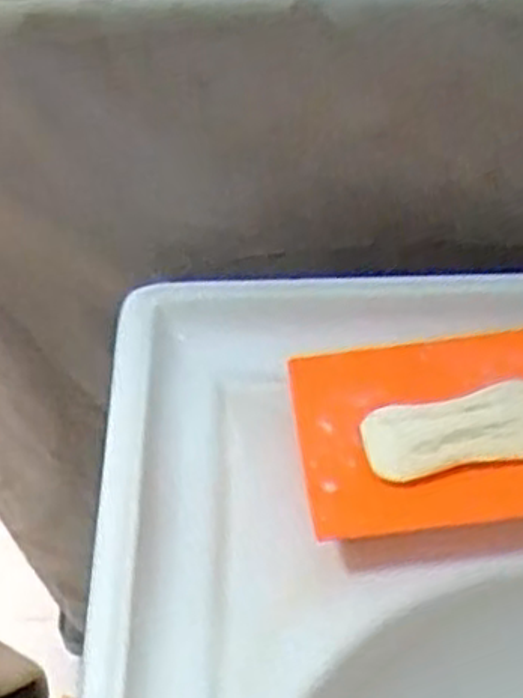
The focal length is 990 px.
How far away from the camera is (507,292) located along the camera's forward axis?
1.716 ft

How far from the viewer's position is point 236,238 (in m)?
0.558

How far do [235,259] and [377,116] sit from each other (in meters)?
0.124

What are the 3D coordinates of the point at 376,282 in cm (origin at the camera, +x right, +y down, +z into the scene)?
(6.1, -3.6, 53.0)

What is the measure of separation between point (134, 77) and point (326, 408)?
182mm

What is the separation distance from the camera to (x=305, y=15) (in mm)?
436

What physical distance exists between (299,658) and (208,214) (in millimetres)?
241

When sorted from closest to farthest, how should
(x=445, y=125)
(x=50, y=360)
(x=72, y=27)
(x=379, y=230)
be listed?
(x=72, y=27) → (x=445, y=125) → (x=379, y=230) → (x=50, y=360)

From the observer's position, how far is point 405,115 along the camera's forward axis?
0.489 metres

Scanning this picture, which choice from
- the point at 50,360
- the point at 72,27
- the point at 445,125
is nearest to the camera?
the point at 72,27

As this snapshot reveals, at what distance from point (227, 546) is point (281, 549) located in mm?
26

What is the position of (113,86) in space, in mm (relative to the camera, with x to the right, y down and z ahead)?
(-71, -126, 472)

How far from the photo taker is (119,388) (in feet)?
1.616

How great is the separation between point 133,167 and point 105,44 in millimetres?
80

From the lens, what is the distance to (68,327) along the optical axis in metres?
0.644

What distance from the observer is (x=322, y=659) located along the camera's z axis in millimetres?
443

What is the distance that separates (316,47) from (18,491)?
0.499 meters

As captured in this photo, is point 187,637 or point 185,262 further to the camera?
point 185,262

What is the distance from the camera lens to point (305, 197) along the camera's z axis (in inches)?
21.05

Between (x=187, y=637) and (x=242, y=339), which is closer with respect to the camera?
(x=187, y=637)

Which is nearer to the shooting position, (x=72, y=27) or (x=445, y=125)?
(x=72, y=27)

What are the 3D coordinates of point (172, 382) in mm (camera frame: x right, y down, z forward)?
(-46, 17, 506)

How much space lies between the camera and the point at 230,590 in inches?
18.33
